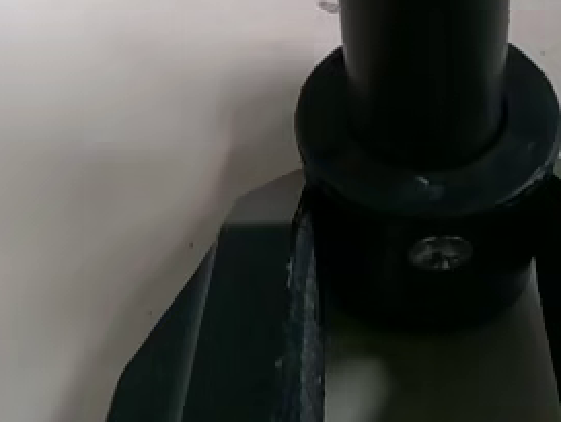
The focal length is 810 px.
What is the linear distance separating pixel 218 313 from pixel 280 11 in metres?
0.070

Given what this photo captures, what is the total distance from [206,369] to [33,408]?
0.038 meters

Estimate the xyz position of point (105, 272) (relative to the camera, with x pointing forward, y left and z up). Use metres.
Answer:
(0.103, 0.021, -0.007)

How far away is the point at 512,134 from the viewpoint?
0.258 ft

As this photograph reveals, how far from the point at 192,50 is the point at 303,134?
0.045 meters

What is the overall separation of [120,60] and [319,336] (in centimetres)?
5.6

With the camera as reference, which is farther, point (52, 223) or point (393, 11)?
point (52, 223)

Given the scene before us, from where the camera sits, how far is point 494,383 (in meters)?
0.094

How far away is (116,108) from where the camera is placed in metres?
0.117

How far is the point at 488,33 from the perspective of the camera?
69 millimetres

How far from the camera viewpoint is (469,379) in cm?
9.4

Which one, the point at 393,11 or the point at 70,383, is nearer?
the point at 393,11

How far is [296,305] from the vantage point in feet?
0.233

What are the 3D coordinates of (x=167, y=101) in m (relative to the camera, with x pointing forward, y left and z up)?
(0.117, 0.016, 0.016)

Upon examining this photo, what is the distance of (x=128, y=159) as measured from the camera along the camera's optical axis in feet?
0.368

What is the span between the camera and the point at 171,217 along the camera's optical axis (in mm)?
106

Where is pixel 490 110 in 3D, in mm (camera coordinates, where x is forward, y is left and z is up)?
(76, -20, 10)

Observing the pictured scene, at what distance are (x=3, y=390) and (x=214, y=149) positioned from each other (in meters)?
0.039

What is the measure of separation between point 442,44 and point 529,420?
4.6 cm

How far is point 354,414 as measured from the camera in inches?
3.68
